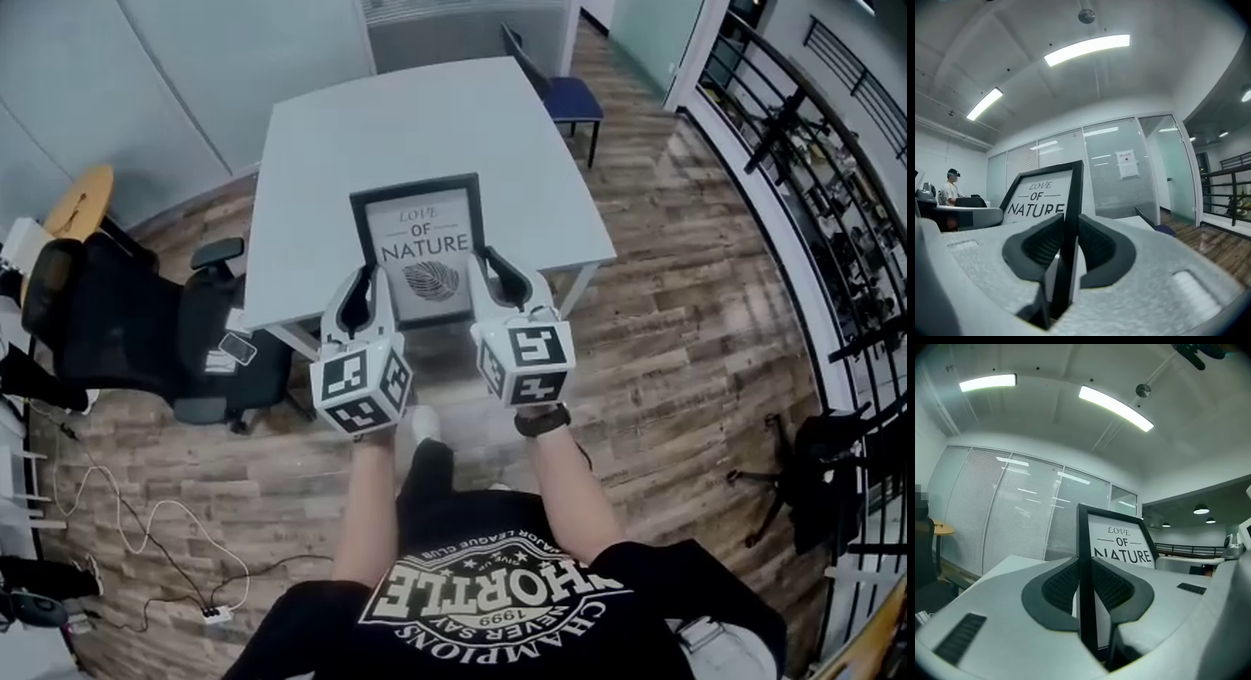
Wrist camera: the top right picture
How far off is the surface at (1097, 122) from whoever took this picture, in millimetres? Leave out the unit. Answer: 1840
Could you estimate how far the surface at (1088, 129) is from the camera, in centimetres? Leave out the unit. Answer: 187.7
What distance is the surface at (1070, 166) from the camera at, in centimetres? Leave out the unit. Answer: 15.3
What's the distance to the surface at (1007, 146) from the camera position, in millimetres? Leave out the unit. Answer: 2254
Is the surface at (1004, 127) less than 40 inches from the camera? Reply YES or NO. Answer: NO.
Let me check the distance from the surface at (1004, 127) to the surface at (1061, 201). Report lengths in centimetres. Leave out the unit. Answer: 359.2
